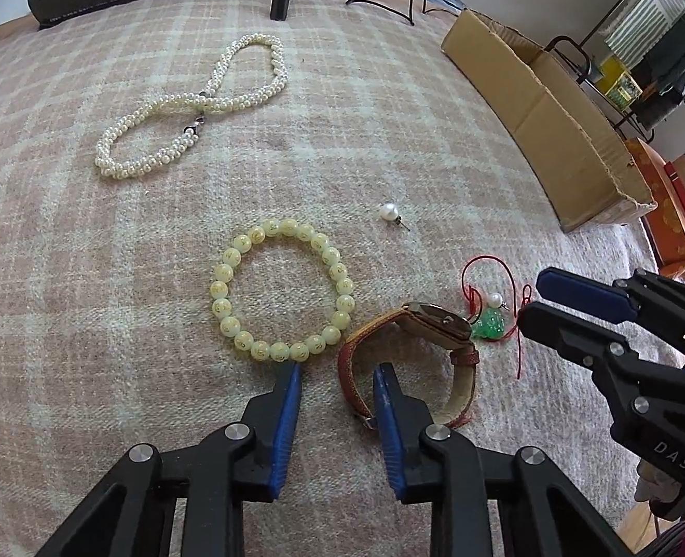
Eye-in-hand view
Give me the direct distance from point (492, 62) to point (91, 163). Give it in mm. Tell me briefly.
324 millimetres
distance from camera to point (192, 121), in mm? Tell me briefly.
Its depth is about 150 millimetres.
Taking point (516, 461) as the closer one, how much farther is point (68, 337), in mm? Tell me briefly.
Point (68, 337) sits 31 millimetres further back.
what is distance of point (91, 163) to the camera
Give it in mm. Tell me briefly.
The camera is 122 millimetres from point (91, 163).
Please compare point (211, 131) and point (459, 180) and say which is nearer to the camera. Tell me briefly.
Going with point (211, 131).
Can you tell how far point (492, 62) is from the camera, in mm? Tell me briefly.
Roughly 224 millimetres from the viewpoint.
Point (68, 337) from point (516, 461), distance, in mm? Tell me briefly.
~163 millimetres
